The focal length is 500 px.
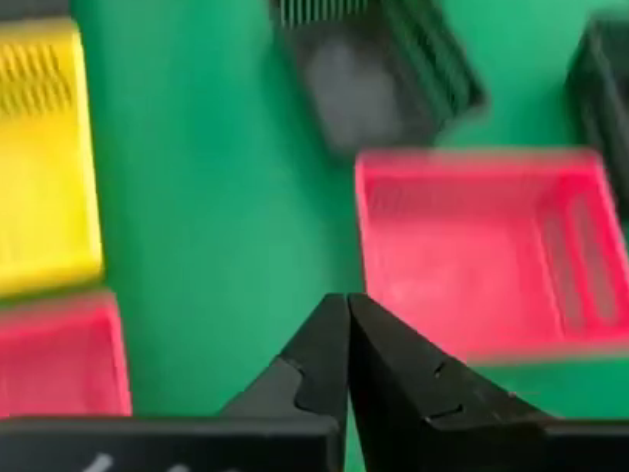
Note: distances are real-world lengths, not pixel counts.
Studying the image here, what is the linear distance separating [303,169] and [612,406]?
24.5 cm

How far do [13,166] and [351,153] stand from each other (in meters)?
0.22

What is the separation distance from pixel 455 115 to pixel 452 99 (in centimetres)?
2.5

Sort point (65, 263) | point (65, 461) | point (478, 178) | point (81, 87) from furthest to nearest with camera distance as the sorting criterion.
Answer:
point (478, 178), point (81, 87), point (65, 263), point (65, 461)

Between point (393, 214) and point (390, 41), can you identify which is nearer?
point (393, 214)

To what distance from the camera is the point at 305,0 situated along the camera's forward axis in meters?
0.37

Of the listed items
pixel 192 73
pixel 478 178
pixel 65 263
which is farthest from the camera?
pixel 192 73

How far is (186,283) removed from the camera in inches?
12.21

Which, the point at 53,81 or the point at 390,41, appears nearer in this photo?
the point at 53,81

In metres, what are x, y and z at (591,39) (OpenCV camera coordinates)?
(0.199, -0.141, 0.360)

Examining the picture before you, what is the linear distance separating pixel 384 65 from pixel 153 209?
20.1cm

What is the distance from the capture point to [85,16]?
1.190 ft

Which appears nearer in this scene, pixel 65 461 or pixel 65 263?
pixel 65 461

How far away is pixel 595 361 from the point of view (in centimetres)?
32.2

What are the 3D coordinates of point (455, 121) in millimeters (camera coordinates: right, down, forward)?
(92, -75, 329)

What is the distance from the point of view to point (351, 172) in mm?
346

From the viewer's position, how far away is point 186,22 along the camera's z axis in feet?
1.22

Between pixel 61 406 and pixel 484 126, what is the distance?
333 millimetres

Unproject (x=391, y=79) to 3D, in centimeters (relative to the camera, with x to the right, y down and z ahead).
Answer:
(5.8, -11.7, 37.3)

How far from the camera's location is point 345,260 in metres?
0.33

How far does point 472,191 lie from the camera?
32.0 cm

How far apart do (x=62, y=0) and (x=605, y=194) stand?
0.39 m

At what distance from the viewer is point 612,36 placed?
0.36m
